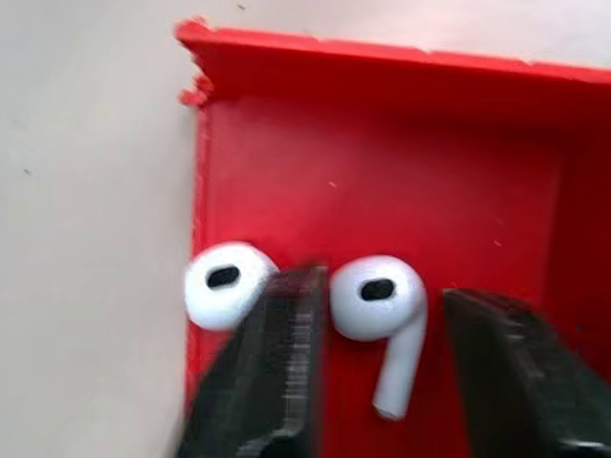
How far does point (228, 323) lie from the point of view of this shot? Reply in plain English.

About 9.4 cm.

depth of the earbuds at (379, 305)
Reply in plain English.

Its depth is about 9.5 cm.

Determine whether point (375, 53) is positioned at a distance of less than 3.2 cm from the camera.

no

